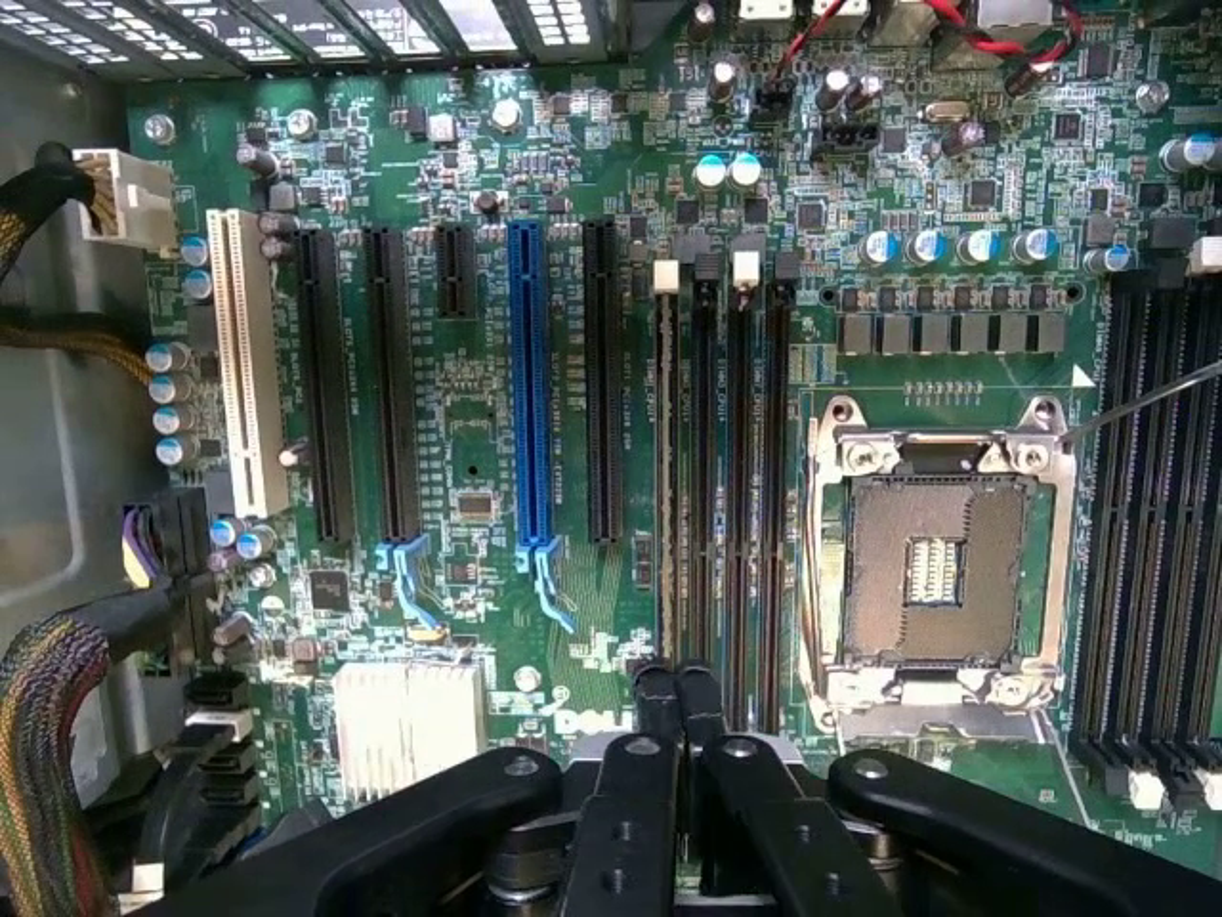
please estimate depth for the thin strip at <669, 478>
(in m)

approx. 0.22 m

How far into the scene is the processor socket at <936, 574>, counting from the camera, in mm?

approx. 218 mm

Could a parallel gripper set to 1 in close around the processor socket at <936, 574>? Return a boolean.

false

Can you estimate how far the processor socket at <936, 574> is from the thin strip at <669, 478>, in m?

approx. 0.08 m

